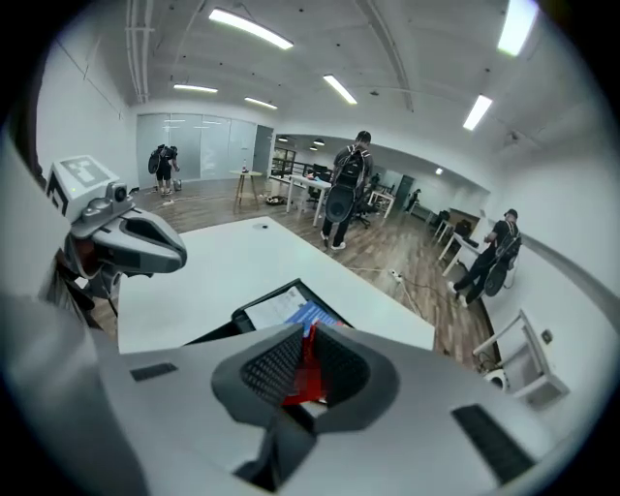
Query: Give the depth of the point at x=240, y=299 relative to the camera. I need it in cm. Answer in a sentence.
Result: From the viewpoint of this photo, the point at x=240, y=299 is 29.3 centimeters away.
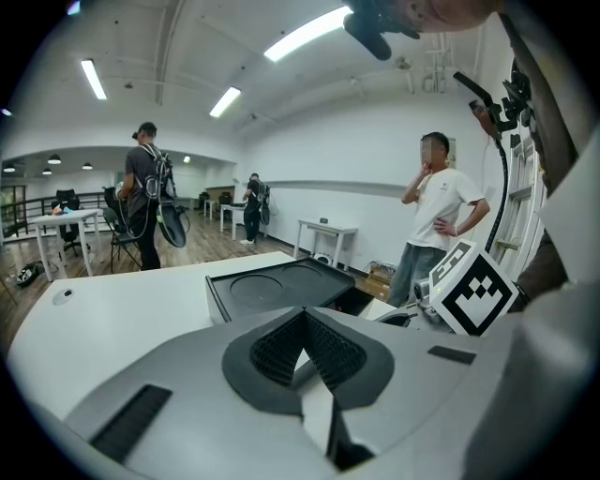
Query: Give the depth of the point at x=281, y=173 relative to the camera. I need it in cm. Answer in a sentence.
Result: From the viewpoint of this photo, the point at x=281, y=173 is 301.3 centimeters away.
